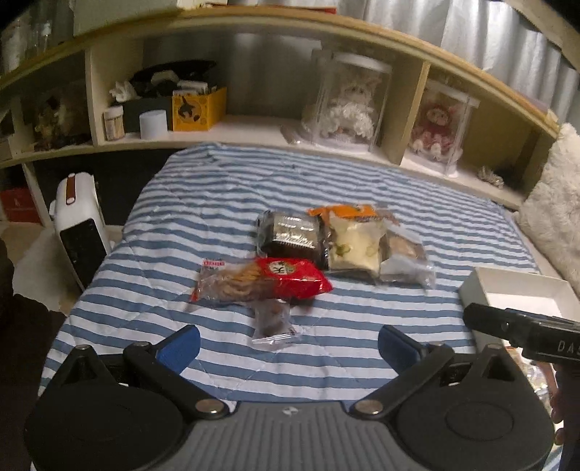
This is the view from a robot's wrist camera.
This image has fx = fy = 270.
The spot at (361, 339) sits 26.3 centimeters from the camera.
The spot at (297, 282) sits 24.8 centimeters from the camera.
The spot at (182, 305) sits 24.4 centimeters from the camera.
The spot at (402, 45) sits 34.9 centimeters from the camera.
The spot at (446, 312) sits 30.9 centimeters from the camera.
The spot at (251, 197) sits 37.7 centimeters from the camera.
